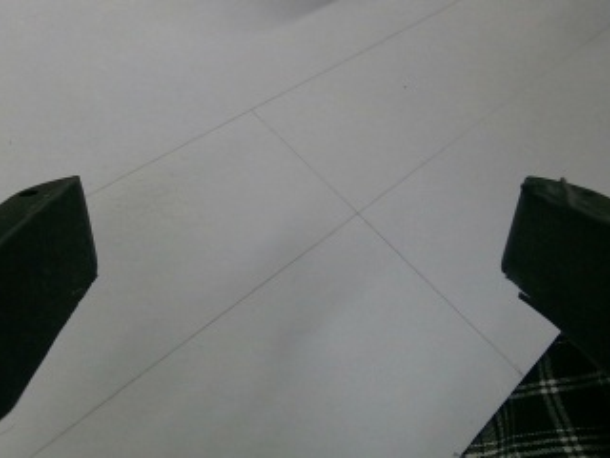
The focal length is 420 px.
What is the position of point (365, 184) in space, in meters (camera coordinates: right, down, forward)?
(0.034, -0.026, 0.238)

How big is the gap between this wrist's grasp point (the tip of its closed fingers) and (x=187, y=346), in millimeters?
102

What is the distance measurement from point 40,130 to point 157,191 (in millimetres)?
80

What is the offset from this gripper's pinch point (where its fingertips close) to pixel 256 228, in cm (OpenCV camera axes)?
(-2.2, 0.4, 10.5)

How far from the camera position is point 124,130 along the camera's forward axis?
23.1 cm

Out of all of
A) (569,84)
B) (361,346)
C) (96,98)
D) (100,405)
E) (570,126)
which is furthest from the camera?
(569,84)

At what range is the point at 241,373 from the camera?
0.579ft

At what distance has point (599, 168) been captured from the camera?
0.27 metres

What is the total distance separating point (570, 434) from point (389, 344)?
8.2cm

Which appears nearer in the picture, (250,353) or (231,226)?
(250,353)

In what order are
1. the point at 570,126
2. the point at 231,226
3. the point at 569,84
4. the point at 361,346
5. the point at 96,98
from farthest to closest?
the point at 569,84, the point at 570,126, the point at 96,98, the point at 231,226, the point at 361,346

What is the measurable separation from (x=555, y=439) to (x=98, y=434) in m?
0.19

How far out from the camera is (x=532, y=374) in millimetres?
198

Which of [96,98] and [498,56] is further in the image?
[498,56]

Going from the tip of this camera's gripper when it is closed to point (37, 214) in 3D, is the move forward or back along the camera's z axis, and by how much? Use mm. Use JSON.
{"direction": "back", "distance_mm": 43}

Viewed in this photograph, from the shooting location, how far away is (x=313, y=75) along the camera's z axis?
0.910 ft

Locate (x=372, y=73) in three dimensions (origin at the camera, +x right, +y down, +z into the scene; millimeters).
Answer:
(46, -106, 286)

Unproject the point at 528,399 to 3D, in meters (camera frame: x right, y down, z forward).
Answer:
(0.099, 0.076, 0.192)

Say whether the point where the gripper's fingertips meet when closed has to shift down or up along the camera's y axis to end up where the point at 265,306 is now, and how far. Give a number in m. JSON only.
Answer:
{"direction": "down", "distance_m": 0.041}

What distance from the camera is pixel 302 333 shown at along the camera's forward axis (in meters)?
0.19

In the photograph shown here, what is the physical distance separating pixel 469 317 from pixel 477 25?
0.24 m

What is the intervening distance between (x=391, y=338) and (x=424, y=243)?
0.187ft

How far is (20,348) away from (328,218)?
173 mm

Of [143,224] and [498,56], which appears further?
[498,56]

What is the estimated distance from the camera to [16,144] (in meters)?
0.21

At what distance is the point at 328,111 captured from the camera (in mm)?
263

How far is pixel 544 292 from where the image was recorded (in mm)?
88
